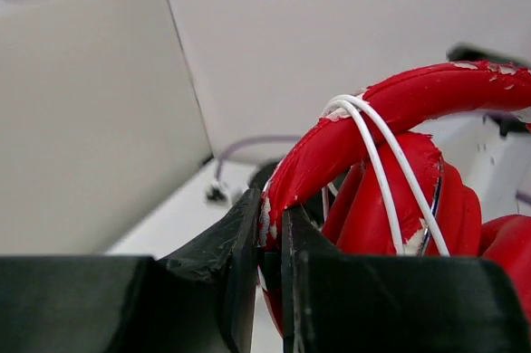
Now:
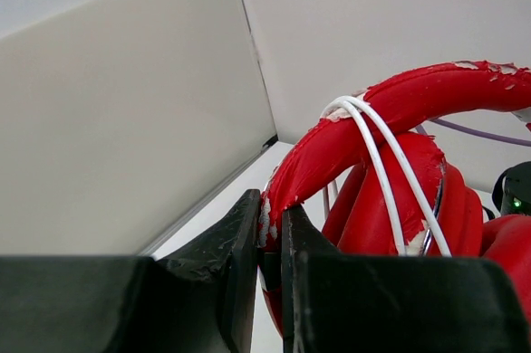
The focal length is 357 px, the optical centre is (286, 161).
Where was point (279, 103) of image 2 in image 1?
[213, 122]
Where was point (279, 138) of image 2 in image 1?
[215, 157]
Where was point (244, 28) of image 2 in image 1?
[176, 49]
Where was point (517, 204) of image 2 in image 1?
hidden
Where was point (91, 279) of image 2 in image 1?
on the gripper
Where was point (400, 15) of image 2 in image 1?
[320, 34]
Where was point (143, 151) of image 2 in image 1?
[71, 166]
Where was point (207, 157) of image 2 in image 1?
[141, 174]
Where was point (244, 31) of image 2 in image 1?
[176, 51]
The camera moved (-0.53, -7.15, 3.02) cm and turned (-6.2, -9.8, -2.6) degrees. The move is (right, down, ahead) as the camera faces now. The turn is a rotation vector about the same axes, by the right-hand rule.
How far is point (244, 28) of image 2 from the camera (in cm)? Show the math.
Same point in image 1: (176, 49)
Lens distortion: small
Without the rotation = (176, 49) rotated by (6.2, 9.8, 2.6) degrees = (243, 6)
Disparity in y = 6 - 28 = -22 px
Pixels from centre = 6 - 161 = -155 px
Depth = (focal length * move down - pixels from centre * move ahead) / disparity = (357 * (-7.15) - (-155) * 3.02) / (-22) = (-2552.55 - (-468.1)) / (-22) = -2084.45 / (-22) = 94.7 cm
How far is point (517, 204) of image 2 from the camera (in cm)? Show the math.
Same point in image 1: hidden, so can't triangulate
Estimated depth ~ 29.9 cm
